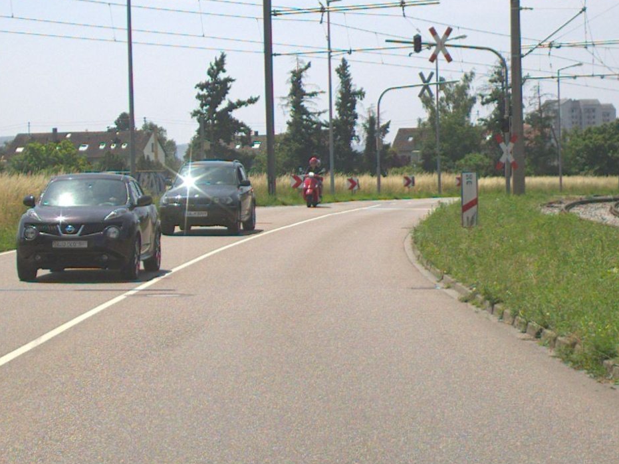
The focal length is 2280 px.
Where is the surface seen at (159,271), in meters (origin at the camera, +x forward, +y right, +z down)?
(34.02, -2.24, 0.59)

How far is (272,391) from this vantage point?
16.9m

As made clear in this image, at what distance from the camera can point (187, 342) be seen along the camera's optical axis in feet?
71.0

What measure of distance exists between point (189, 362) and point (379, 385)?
239cm

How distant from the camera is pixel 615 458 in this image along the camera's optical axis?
1307 centimetres

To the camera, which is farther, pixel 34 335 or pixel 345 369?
pixel 34 335

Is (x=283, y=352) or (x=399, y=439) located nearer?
(x=399, y=439)

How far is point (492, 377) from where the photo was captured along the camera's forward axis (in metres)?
18.2

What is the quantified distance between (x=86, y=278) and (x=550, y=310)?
12.2 metres

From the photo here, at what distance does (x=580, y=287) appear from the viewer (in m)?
24.7

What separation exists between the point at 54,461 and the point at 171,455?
2.30ft

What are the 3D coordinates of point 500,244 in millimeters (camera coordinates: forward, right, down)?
(35743, 3004, 201)

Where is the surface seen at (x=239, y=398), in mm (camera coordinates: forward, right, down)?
(16334, -499, 1186)

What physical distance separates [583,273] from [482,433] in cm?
1197

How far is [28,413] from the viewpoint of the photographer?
50.3ft

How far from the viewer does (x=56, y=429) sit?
14272 millimetres

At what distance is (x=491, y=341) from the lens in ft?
72.1

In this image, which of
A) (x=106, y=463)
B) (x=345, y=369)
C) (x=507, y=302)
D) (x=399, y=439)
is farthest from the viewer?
(x=507, y=302)

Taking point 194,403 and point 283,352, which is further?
point 283,352

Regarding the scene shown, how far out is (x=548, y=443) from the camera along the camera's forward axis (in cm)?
1381

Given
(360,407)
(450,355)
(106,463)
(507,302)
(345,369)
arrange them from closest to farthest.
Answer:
1. (106,463)
2. (360,407)
3. (345,369)
4. (450,355)
5. (507,302)

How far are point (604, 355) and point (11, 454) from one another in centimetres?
708

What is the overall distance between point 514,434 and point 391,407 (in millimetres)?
1722
